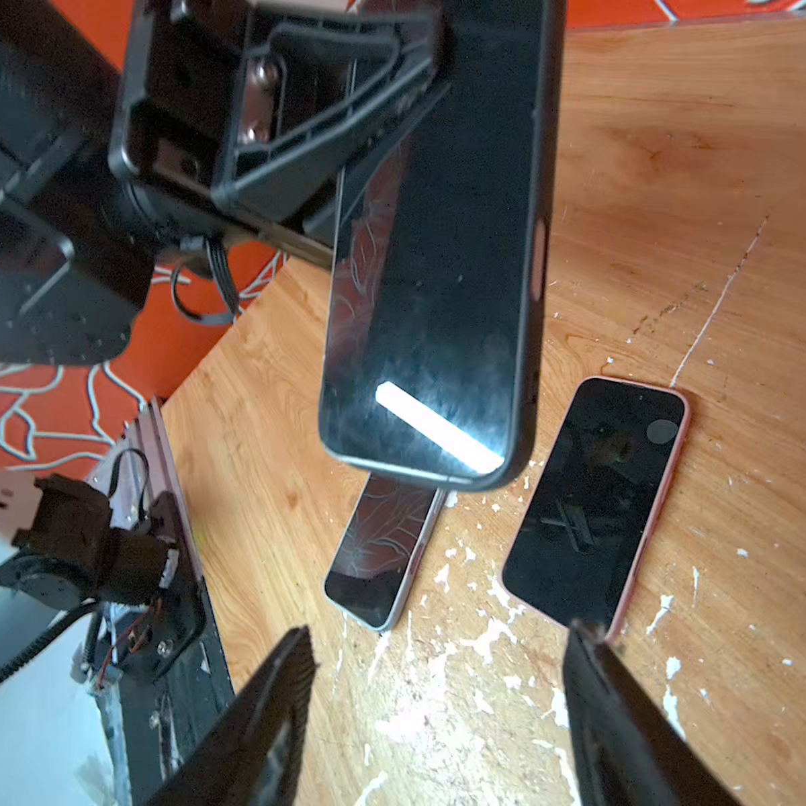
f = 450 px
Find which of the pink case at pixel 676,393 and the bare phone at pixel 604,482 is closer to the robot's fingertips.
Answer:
the bare phone
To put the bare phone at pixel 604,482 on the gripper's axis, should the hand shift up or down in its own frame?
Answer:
down
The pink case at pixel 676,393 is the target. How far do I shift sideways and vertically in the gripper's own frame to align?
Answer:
15.1 cm right, 4.1 cm down
